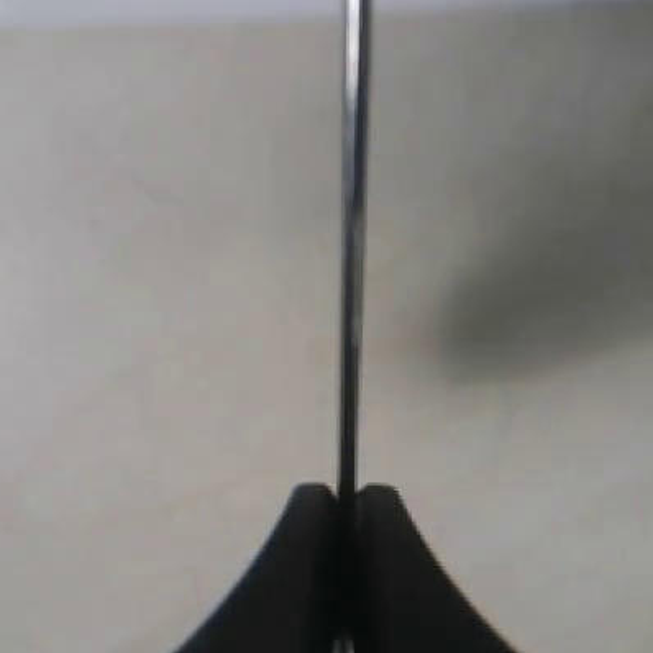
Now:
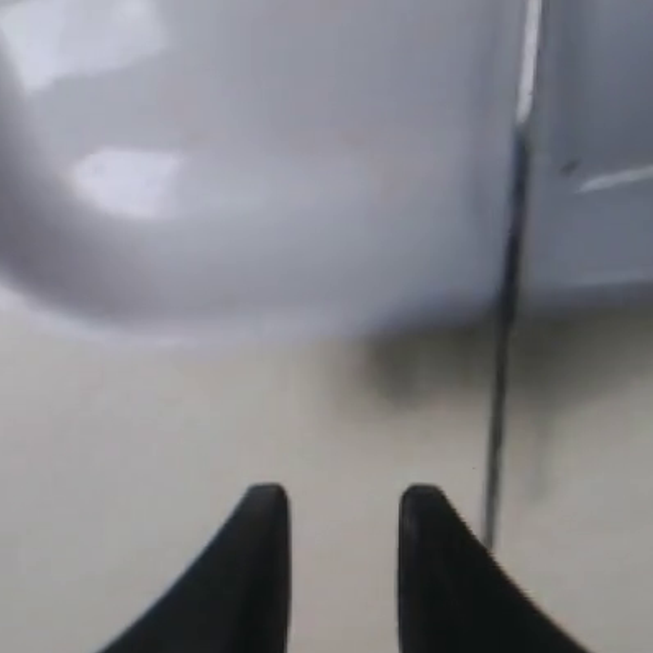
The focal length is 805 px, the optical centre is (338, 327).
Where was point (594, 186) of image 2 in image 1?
out of view
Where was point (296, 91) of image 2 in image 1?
out of view
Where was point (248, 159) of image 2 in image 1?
out of view
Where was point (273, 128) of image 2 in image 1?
out of view
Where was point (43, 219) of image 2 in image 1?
out of view
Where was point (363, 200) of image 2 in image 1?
out of view
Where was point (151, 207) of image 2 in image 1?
out of view
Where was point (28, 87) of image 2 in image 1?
out of view
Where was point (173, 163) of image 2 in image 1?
out of view
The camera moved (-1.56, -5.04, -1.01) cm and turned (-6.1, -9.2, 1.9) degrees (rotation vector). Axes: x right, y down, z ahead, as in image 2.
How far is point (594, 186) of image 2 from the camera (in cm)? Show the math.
Match in image 1: out of view, so can't triangulate
Estimated depth ≈ 11.5 cm
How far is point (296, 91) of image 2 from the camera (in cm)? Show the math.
Match in image 1: out of view, so can't triangulate
Estimated depth ≈ 10.7 cm
